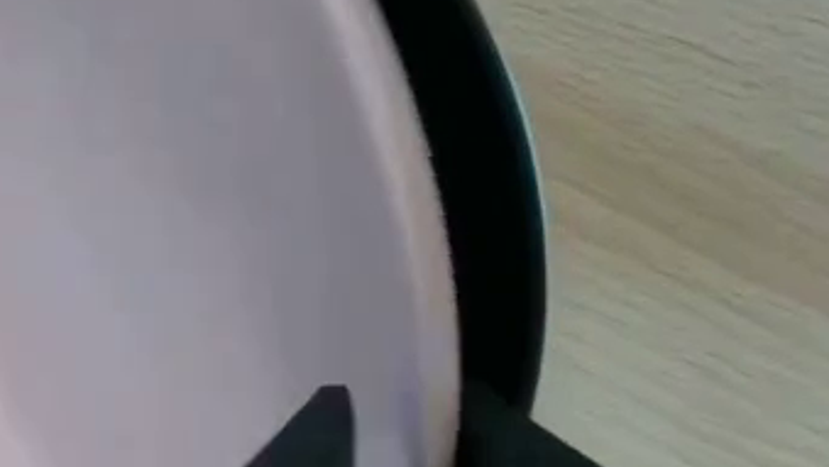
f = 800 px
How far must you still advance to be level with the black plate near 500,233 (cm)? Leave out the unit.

1.0

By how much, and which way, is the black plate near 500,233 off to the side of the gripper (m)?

0.014 to the right

